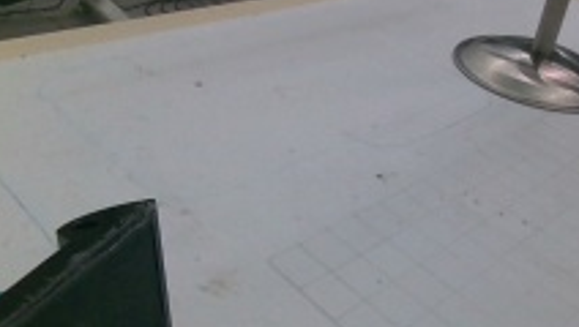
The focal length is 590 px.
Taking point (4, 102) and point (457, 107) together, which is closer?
point (4, 102)

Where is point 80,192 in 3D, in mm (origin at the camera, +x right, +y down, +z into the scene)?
(-105, 15, 321)

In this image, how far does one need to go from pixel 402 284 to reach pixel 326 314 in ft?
0.140

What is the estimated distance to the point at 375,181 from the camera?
0.349 metres

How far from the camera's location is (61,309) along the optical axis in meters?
0.067

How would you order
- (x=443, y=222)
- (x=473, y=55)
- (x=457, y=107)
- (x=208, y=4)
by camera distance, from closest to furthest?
(x=443, y=222)
(x=457, y=107)
(x=473, y=55)
(x=208, y=4)

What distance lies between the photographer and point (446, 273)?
0.283 meters

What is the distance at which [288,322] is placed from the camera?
0.253 metres

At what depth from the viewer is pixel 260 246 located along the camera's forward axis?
0.293 meters

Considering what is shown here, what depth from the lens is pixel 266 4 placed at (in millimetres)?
584

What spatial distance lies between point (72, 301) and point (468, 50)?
499 millimetres

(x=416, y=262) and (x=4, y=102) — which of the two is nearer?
(x=416, y=262)

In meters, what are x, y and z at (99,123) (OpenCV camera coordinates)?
(-0.113, -0.023, 0.380)

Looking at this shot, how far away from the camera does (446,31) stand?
572 mm

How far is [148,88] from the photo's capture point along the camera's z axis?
1.389 feet

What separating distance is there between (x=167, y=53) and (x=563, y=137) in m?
0.305

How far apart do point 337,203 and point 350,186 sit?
0.75 inches

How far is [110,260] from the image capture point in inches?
3.04

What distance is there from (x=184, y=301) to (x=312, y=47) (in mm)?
300

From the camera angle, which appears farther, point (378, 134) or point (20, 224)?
point (378, 134)

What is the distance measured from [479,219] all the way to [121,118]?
0.745ft

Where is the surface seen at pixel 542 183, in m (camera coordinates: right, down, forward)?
(0.161, 0.013, 0.357)

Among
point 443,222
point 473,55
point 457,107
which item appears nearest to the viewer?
point 443,222
